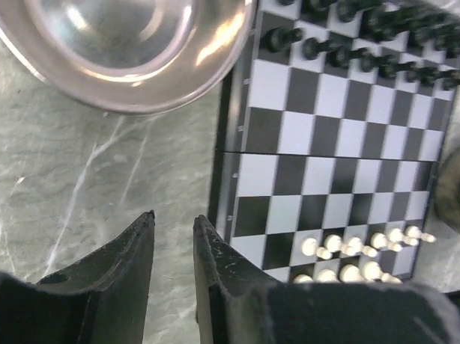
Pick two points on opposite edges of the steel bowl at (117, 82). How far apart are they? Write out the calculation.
Physical size: about 11.3 cm
Edges: (16, 56), (237, 56)
Apparent size = 237 - 16 = 221 px
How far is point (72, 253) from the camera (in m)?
0.208
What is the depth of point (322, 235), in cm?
28.5
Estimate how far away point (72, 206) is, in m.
0.202
